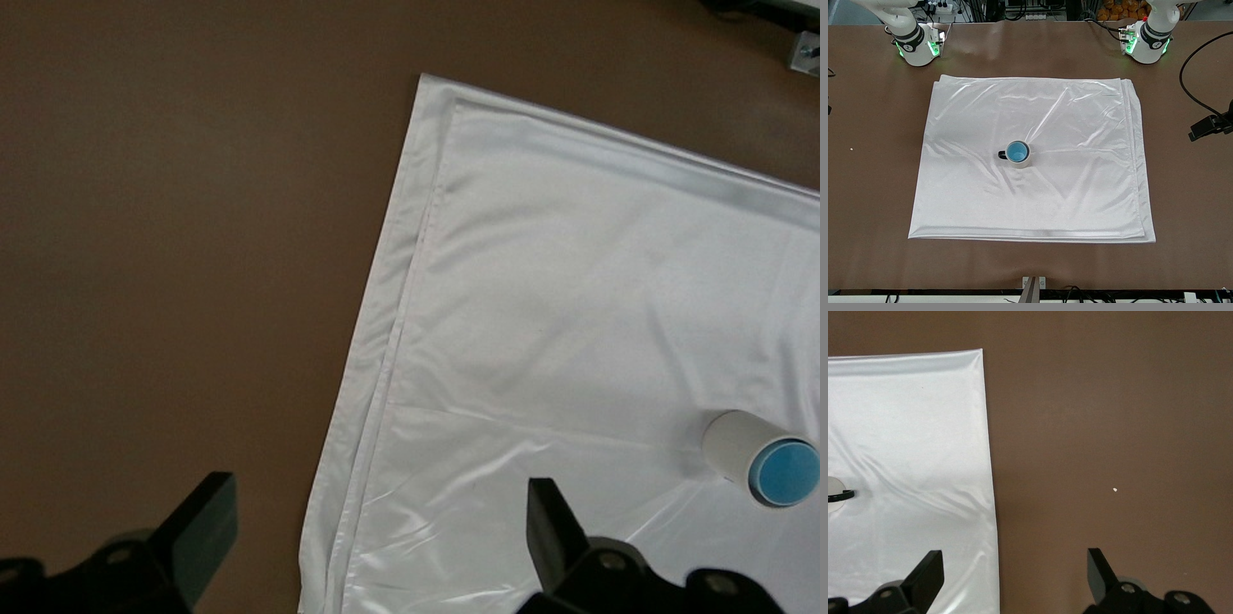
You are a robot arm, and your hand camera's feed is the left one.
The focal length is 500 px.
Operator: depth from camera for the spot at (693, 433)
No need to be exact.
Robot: 63 cm.
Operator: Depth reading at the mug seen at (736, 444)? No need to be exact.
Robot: 58 cm.
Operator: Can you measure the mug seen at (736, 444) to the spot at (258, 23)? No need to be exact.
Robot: 72 cm.
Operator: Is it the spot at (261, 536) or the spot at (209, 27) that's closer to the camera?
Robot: The spot at (209, 27).
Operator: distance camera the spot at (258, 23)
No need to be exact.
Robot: 52 cm.
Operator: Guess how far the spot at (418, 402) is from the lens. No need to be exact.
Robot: 60 cm.
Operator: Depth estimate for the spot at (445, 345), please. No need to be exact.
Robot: 59 cm.
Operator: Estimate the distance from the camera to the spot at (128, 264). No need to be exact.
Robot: 55 cm.
